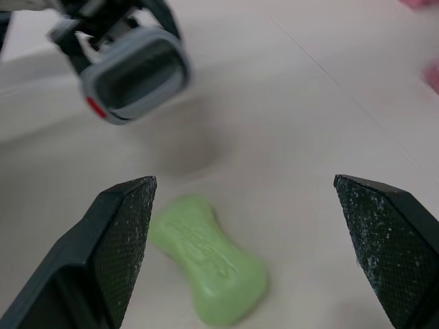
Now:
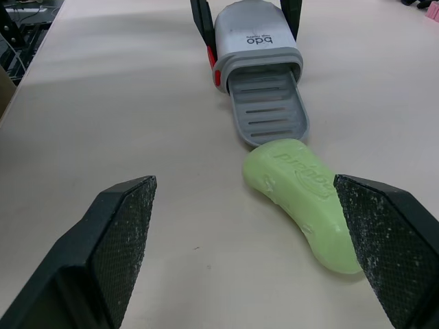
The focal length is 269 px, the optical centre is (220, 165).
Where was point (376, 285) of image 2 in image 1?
on the gripper
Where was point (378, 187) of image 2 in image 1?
on the gripper
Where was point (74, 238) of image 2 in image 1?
on the gripper
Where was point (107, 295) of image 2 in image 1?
on the gripper
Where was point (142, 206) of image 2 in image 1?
on the gripper
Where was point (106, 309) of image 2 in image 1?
on the gripper
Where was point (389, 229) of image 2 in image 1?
on the gripper
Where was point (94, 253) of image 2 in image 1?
on the gripper
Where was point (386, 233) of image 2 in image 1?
on the gripper
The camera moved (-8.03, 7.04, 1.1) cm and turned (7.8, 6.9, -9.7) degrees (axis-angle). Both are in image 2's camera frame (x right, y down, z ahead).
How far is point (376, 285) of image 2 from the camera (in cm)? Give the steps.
Match in image 1: it moves with the camera, so can't triangulate
Depth ≈ 7.8 cm
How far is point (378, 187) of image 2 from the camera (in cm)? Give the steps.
Match in image 1: it moves with the camera, so can't triangulate
Depth ≈ 7.9 cm
